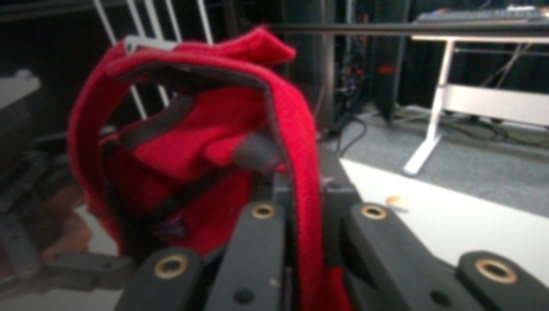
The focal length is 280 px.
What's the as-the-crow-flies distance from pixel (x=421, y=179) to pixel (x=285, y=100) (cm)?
161.1 cm
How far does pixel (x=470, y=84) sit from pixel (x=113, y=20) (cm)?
194.7 cm
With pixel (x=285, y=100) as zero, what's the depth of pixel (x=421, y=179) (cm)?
140.4 cm
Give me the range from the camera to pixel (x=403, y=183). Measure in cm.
56.6 cm
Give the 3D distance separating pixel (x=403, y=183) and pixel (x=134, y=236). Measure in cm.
53.1 cm
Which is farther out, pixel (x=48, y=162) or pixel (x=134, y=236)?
pixel (x=48, y=162)
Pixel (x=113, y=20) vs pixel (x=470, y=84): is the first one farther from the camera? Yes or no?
no
